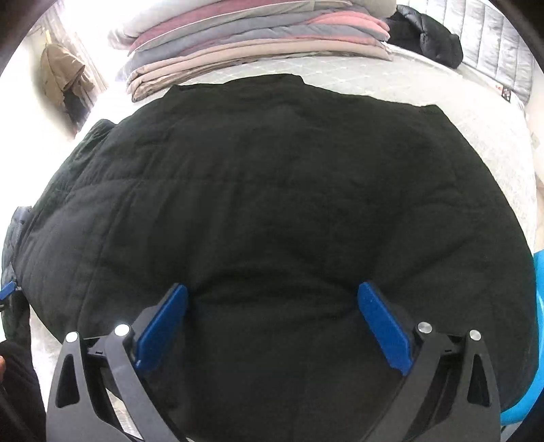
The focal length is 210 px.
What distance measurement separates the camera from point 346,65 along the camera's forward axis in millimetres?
393

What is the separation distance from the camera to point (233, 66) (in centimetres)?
42.9

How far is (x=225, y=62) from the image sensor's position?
406 mm

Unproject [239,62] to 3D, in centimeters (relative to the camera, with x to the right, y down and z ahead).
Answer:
(-9.0, -43.0, 40.9)

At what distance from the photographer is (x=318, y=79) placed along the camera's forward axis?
1.147 ft

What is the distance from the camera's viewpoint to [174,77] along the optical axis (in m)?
0.417

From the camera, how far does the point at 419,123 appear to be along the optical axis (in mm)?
185

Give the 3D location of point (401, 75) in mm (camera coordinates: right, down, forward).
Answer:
(340, -410, 367)

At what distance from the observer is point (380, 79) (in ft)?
1.123

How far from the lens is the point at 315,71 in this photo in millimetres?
377

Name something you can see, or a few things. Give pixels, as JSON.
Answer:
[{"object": "pillow", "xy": [258, 37]}, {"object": "grey bed", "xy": [476, 112]}, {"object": "large black quilted garment", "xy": [272, 190]}]
